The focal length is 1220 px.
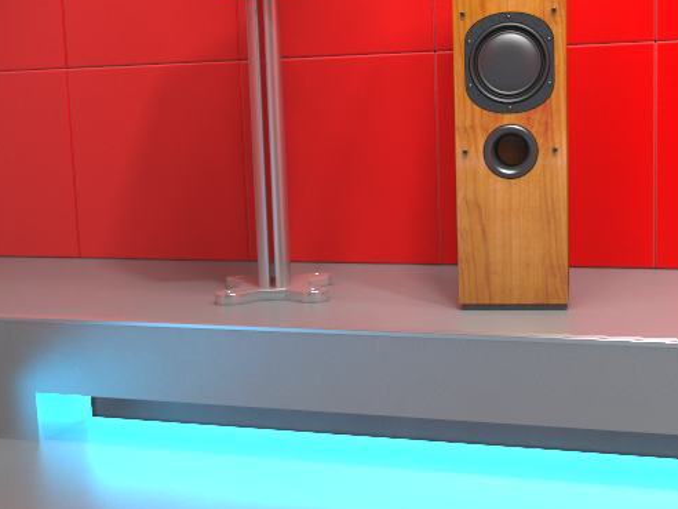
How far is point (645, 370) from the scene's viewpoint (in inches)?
77.7

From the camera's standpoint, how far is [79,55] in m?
3.18

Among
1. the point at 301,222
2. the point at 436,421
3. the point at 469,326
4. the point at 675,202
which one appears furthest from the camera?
the point at 301,222

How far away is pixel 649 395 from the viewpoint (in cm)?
198

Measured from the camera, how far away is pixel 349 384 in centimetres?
217

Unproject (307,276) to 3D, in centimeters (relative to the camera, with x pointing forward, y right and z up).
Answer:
(265, -7, -5)

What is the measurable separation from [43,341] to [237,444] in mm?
432

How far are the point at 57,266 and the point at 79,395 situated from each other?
0.81 metres

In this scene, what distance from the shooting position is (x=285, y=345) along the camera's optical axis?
7.23 ft

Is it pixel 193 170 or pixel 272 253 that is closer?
pixel 272 253

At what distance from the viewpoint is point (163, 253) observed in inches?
125

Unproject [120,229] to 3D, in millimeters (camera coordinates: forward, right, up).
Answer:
(3213, -573, 65)

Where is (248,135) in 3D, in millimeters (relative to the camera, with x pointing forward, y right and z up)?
(3042, -224, 294)

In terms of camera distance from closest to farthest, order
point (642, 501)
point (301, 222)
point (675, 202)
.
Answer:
point (642, 501) < point (675, 202) < point (301, 222)

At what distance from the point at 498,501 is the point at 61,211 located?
5.62 feet

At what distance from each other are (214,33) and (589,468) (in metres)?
1.49

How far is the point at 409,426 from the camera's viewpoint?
2.35 meters

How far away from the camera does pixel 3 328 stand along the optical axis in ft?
7.95

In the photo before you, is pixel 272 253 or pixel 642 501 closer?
pixel 642 501

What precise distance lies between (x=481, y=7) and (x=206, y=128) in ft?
3.44

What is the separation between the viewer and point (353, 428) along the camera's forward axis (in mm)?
2398

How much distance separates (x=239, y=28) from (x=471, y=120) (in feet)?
3.13

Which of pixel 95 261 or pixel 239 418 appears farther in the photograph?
pixel 95 261
